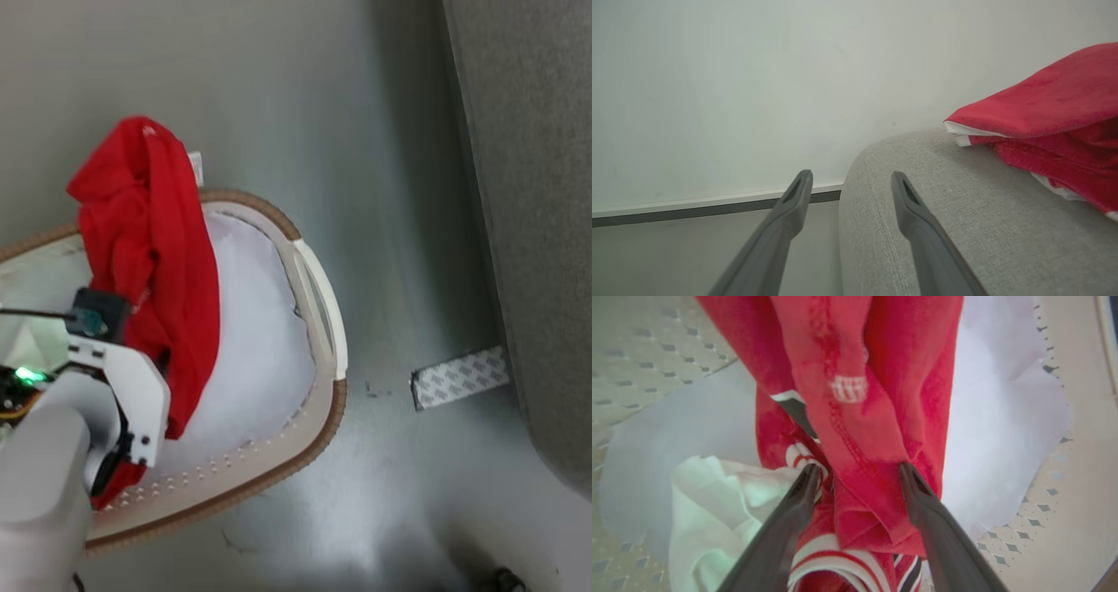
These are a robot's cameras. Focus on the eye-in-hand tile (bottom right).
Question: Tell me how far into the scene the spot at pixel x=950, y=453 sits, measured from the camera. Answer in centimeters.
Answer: approx. 15.1 cm

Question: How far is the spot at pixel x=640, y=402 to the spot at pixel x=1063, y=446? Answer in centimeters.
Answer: approx. 26.1 cm

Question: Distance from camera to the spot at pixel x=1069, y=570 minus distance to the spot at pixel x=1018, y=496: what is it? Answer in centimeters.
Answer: approx. -3.8 cm

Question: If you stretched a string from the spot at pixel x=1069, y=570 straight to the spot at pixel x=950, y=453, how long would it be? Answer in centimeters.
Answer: approx. 9.7 cm

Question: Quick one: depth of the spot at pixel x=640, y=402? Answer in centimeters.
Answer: approx. 10.9 cm

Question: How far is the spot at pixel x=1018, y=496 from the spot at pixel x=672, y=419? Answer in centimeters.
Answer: approx. 24.3 cm

